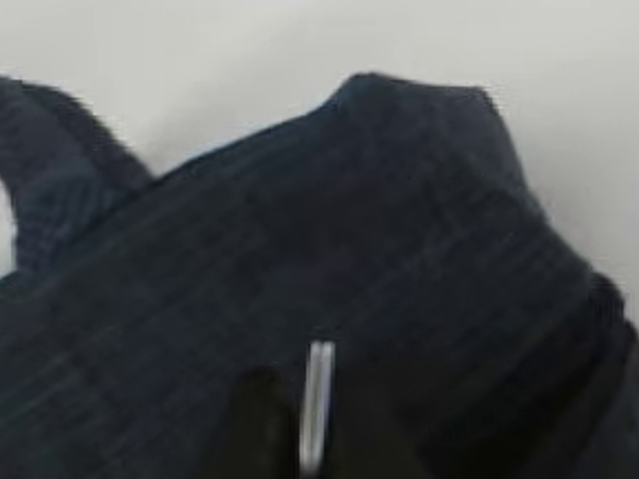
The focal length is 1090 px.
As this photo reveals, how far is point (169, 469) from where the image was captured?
12.9 centimetres

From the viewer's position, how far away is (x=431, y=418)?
134mm

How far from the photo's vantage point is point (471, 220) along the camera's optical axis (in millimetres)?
140

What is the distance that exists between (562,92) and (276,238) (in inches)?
7.85

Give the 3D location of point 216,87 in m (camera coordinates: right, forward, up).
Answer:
(-0.031, 0.321, 0.045)

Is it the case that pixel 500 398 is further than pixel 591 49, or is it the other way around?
pixel 591 49

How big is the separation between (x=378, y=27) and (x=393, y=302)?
0.196 m

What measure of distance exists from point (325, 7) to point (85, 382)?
0.696ft

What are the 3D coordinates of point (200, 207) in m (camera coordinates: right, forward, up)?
(-0.014, 0.130, 0.004)

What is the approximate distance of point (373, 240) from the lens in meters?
0.135

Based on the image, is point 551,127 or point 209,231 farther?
point 551,127

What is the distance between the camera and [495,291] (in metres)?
0.140

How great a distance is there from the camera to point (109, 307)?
12.7 cm

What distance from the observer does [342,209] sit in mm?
134

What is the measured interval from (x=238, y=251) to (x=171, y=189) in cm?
1.1

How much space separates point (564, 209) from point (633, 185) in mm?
20

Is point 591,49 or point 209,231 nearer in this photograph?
point 209,231

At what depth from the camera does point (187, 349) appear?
0.422 feet

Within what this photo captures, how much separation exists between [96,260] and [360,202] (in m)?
0.033

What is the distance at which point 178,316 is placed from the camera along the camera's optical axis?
128mm

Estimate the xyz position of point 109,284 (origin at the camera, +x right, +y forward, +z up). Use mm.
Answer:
(-25, 127, -5)
